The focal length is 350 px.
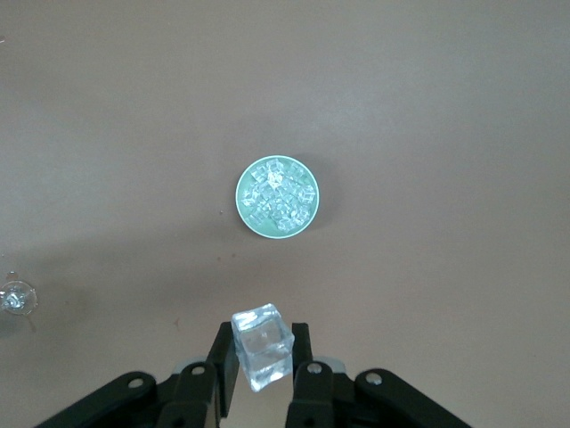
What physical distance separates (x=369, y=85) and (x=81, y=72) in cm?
48.7

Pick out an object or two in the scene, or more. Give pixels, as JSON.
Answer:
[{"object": "single clear ice cube", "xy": [262, 347]}]

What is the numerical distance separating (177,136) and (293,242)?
10.80 inches

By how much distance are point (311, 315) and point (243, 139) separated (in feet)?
1.12

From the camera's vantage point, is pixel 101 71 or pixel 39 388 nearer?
pixel 101 71

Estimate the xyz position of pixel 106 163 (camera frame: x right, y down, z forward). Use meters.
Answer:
(-0.318, -0.091, 0.604)

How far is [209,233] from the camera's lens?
2.038 ft

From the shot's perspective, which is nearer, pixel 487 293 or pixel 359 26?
pixel 359 26

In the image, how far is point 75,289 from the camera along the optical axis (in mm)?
643

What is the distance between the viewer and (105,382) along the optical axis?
674mm

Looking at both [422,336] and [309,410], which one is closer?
[309,410]

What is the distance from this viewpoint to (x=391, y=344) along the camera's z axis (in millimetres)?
651

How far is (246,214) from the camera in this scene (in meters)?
0.57

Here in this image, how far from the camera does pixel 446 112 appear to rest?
1.903ft

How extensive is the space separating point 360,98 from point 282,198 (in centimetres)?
21.3

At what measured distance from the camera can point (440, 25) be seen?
55.7cm

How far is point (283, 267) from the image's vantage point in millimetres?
629

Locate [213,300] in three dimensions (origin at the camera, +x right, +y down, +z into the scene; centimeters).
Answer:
(-13.7, 15.7, 64.1)
